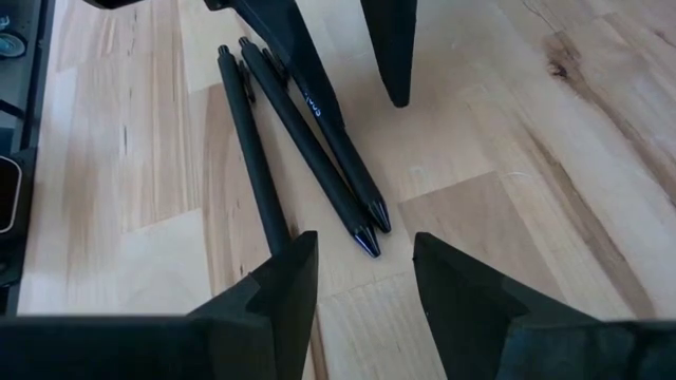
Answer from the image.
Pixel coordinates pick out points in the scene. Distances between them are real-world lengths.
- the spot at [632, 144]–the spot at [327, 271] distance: 13.2 centimeters.
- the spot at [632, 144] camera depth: 13.6 centimeters.
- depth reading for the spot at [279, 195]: 15.8 centimeters.
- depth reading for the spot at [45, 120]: 20.8 centimeters.
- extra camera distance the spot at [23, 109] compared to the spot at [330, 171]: 6.5 centimeters.
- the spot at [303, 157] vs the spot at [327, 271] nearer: The spot at [327, 271].
